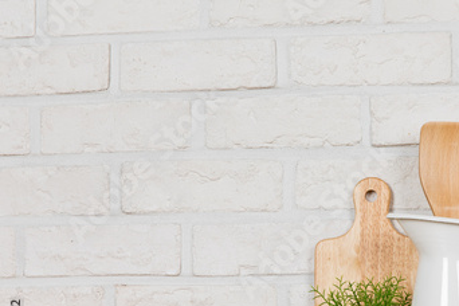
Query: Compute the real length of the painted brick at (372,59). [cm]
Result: about 21 centimeters
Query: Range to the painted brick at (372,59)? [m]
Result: about 1.60 meters
